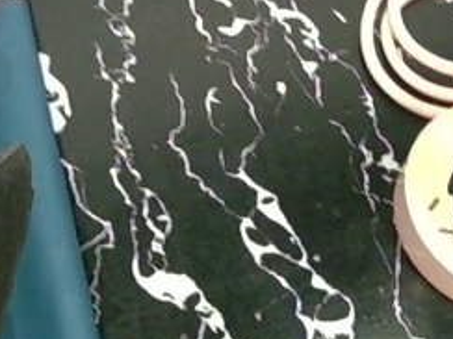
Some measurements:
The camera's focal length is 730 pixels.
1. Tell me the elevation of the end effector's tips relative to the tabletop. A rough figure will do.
21 cm
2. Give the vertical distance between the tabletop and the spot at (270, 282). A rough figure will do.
0 cm
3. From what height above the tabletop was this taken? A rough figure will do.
35 cm
